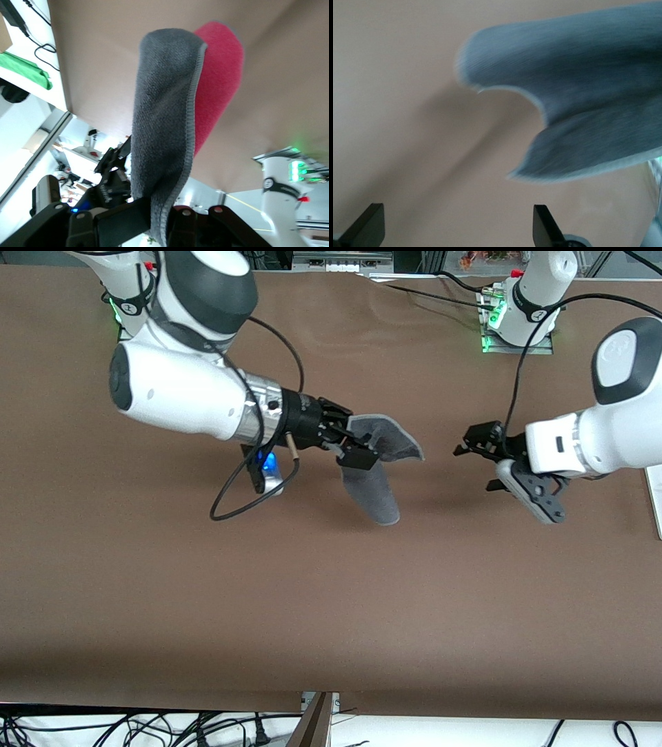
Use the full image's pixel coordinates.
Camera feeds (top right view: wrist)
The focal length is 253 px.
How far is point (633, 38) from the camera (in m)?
0.230
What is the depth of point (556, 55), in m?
0.243
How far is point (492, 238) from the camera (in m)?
0.541
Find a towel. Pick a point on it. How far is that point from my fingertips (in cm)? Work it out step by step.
Where the fingertips would meet: at (459, 209), depth ≈ 16.4 cm
Towel: at (591, 112), depth ≈ 25.9 cm
Forward = object depth - fingertip depth = 25.9 - 16.4 = 9.5 cm
Right of the fingertips ≈ 12.9 cm
Down from the fingertips ≈ -6.4 cm
Total distance = sqrt(forward^2 + right^2 + down^2) = sqrt(9.5^2 + 12.9^2 + (-6.4)^2) = 17.3 cm
